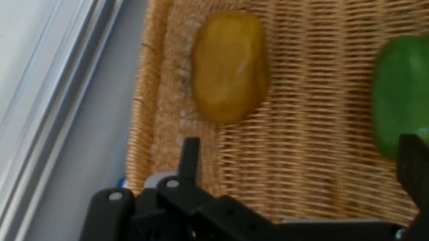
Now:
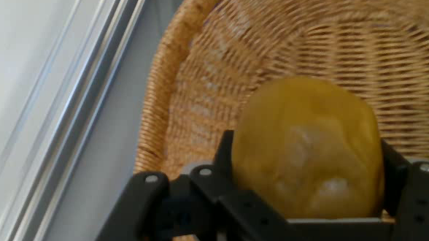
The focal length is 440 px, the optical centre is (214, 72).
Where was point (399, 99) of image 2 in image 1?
[362, 12]
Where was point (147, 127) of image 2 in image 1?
[149, 29]
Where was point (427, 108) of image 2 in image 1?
[385, 19]
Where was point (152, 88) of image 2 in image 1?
out of view
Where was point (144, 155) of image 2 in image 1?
[147, 51]
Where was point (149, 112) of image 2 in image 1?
[151, 17]
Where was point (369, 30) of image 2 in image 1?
out of view
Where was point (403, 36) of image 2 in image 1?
out of view
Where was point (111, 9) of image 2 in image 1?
out of view
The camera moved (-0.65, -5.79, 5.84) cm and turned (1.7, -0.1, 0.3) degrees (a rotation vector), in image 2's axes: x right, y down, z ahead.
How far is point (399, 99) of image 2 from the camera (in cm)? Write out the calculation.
Same point in image 1: (362, 12)
Lens distortion: small
Without the rotation = (362, 12) rotated by (-1.7, 0.1, -0.3) degrees = (362, 24)
Shift in y = 24 - 99 = -75 px
Pixels from centre = 24 - 72 = -48 px
Depth = (focal length · move down - pixels from centre · move ahead) / shift = (440 · (-5.79) - (-48) · 5.84) / (-75) = (-2547.6 - (-280.32)) / (-75) = -2267.28 / (-75) = 30.2 cm
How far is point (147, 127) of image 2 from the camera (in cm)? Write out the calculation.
Same point in image 1: (149, 29)
Lens distortion: small
Without the rotation = (149, 29) rotated by (-1.7, 0.1, -0.3) degrees = (150, 42)
Shift in y = 42 - 127 = -85 px
Pixels from centre = 42 - 72 = -30 px
Depth = (focal length · move down - pixels from centre · move ahead) / shift = (440 · (-5.79) - (-30) · 5.84) / (-85) = (-2547.6 - (-175.2)) / (-85) = -2372.4 / (-85) = 27.9 cm
